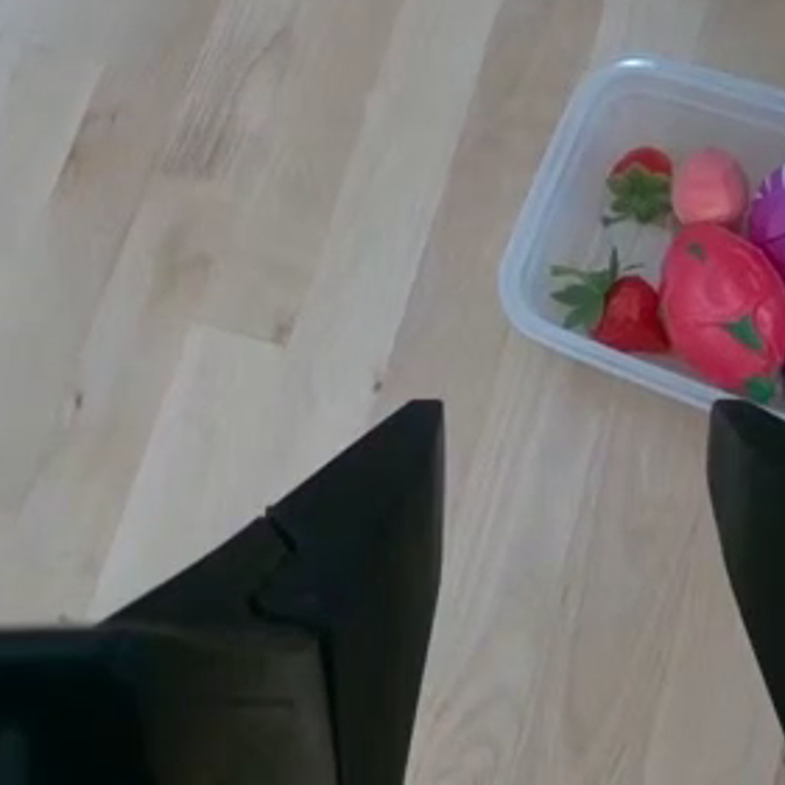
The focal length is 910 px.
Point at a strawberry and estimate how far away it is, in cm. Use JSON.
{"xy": [610, 297], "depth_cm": 35.3}
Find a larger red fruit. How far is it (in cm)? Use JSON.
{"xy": [727, 300], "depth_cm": 32.2}
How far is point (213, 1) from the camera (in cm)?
44.8
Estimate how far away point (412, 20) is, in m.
0.430
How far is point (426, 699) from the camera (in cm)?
34.9
